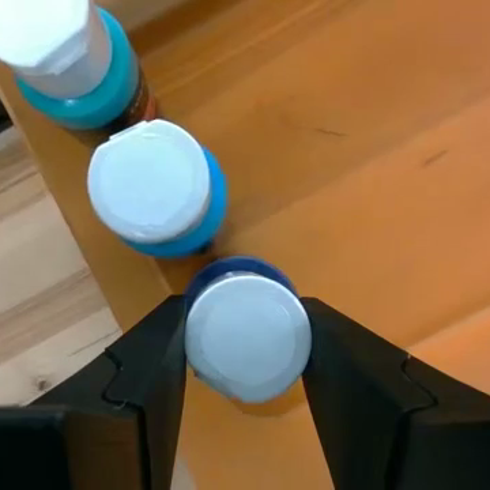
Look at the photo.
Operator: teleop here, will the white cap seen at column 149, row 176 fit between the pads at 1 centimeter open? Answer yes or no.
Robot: No
